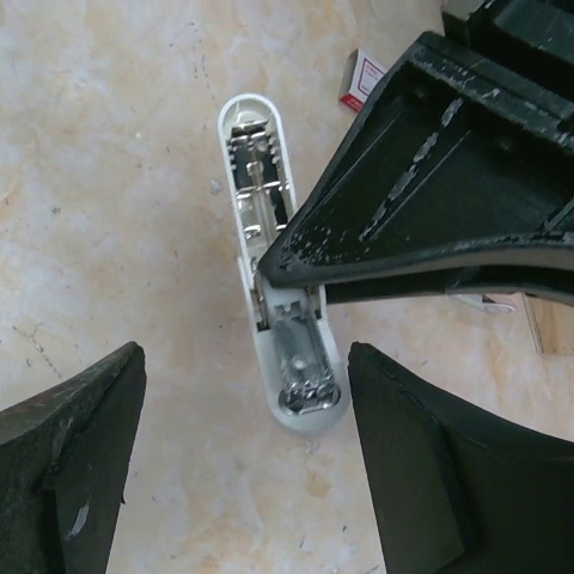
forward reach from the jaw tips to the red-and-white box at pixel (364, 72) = 25 cm
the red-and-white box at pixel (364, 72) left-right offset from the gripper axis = Right: 8 cm
